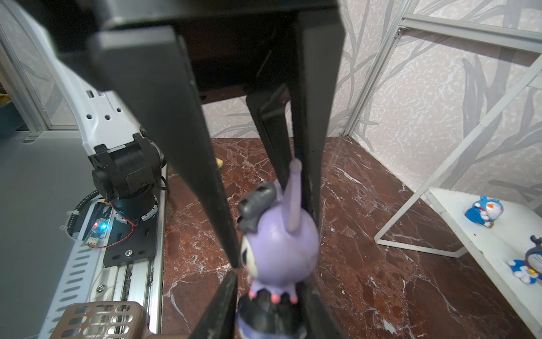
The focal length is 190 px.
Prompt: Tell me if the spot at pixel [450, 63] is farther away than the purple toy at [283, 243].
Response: yes

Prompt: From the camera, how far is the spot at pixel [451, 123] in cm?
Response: approx. 54.2 centimetres

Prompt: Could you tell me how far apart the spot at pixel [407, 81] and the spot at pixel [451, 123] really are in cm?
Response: approx. 18.8 centimetres

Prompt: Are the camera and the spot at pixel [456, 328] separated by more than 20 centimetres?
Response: yes

